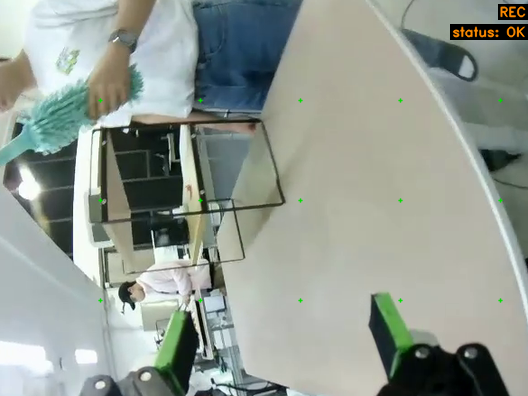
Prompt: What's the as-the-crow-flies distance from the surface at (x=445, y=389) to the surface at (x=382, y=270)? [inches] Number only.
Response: 13.3

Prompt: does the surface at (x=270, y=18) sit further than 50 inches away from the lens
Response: no

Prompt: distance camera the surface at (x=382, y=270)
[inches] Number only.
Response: 15.6

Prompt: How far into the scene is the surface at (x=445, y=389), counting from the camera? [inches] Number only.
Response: 3.0

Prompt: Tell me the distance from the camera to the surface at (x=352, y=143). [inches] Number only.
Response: 17.7

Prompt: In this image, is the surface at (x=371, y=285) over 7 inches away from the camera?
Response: yes

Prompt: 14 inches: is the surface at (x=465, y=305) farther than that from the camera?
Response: no

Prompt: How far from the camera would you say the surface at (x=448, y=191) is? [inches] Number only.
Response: 10.9

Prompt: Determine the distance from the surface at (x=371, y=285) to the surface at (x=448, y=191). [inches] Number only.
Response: 7.8

